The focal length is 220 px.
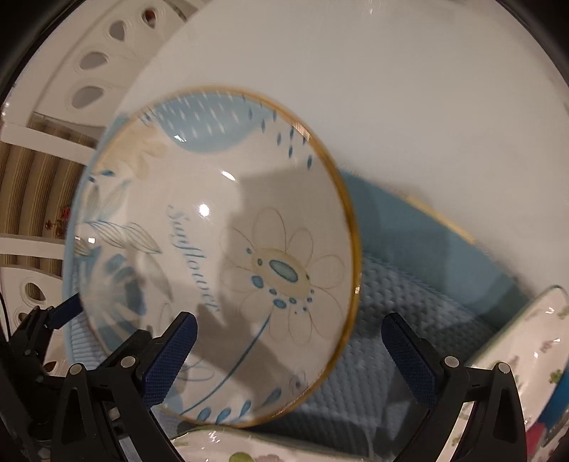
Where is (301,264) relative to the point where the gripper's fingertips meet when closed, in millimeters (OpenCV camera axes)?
(7, -28, -43)

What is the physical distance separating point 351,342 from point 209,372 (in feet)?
0.233

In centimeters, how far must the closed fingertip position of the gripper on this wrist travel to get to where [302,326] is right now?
4.5

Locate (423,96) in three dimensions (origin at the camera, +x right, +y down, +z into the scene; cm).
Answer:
(7.9, -8.3, 8.1)

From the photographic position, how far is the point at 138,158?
10.1 cm

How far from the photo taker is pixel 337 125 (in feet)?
0.286

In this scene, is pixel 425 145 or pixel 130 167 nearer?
pixel 425 145

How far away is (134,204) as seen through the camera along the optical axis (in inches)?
4.14

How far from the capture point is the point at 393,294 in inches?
3.27

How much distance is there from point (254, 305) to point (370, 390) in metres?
0.072

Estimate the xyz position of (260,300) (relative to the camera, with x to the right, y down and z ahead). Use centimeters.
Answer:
(-0.9, 2.4, 9.1)

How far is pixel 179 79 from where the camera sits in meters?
0.111

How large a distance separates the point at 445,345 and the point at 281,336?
0.269 feet

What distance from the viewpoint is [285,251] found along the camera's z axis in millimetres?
87

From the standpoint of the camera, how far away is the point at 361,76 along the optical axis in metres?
0.088

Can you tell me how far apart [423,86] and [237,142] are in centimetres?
11.2

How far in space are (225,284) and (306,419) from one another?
83 millimetres

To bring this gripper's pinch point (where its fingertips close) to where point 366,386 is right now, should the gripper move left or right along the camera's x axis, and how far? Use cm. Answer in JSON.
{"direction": "right", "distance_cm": 4.0}

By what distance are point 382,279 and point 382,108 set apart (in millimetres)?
84

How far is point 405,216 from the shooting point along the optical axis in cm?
8.0

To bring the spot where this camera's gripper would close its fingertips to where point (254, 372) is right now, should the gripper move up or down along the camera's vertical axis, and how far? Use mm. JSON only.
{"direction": "down", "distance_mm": 23}

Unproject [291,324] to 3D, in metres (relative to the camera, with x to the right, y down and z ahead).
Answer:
(0.004, 0.033, 0.086)

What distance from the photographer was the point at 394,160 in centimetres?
8.2

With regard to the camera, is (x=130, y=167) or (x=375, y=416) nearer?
(x=375, y=416)
